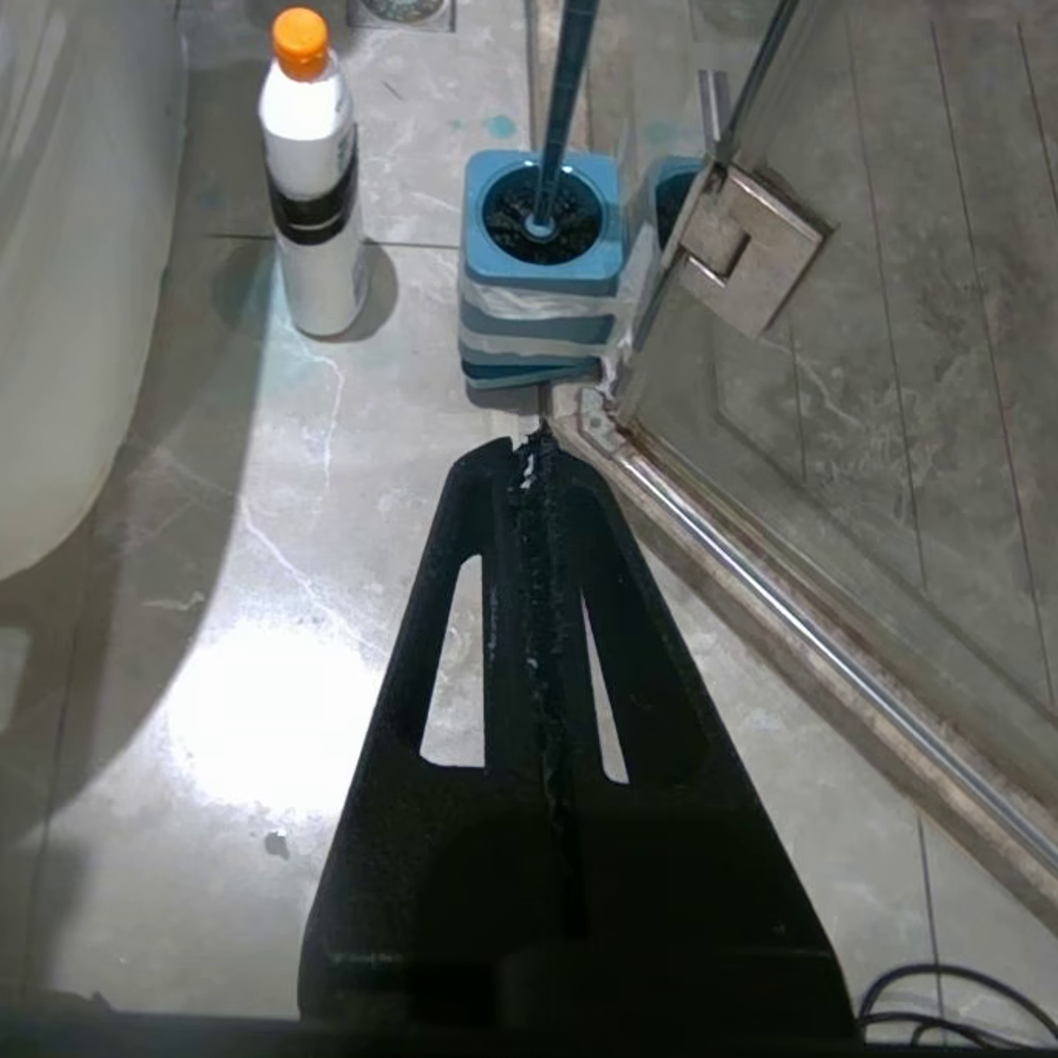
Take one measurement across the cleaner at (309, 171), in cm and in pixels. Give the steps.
Physical size ≈ 5.7 cm
Opposite edges: (268, 177), (357, 166)
Size in pixels = sqrt((357 - 268)^2 + (177 - 166)^2) = 90 px
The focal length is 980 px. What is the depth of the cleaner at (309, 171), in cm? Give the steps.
Depth = focal length * physical size / size in pixels = 980 * 5.7 / 90 = 62.1 cm
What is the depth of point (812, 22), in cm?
35.7
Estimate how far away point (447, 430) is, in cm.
75.6
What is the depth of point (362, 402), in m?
0.763
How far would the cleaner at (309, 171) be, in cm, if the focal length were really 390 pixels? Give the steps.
Depth = focal length * physical size / size in pixels = 390 * 5.7 / 90 = 24.7 cm
